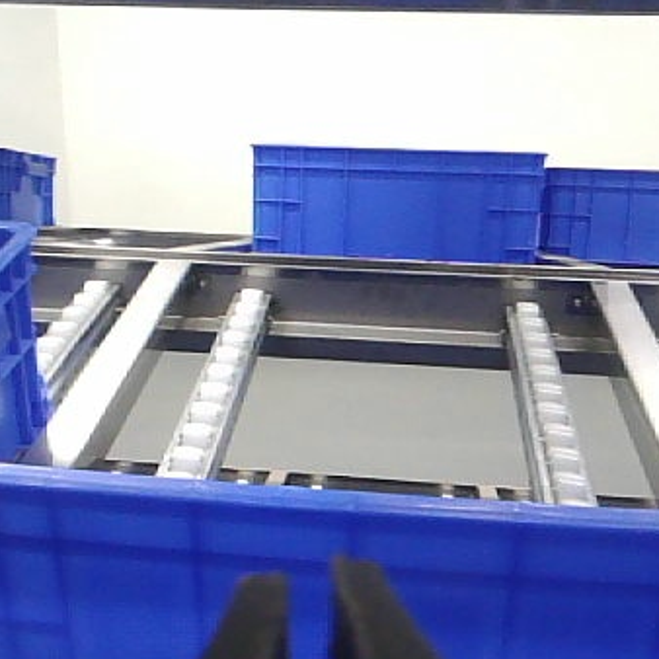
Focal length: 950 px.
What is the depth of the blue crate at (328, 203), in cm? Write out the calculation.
True span ≈ 38.6 cm
Opposite edges: (254, 200), (539, 209)
Span in pixels = √((539 − 254)² + (209 − 200)²) = 285 px
Depth = focal length × true span ÷ span in pixels = 950 × 38.6 ÷ 285 = 128.7 cm
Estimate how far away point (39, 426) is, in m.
0.738
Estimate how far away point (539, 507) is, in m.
0.395
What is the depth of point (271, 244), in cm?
133.4
